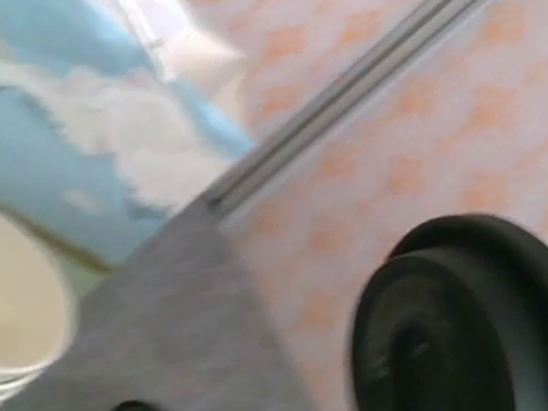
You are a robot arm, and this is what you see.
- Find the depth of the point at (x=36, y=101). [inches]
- roughly 13.5 in
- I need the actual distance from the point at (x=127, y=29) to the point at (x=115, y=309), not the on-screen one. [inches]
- roughly 13.7 in
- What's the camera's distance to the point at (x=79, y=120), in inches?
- roughly 13.7 in
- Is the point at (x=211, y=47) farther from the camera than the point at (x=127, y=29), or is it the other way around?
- the point at (x=211, y=47)
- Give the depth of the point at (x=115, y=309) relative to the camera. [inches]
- roughly 24.1 in
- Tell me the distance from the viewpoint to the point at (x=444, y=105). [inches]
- roughly 30.8 in
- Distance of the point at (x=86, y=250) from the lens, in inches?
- roughly 15.6 in
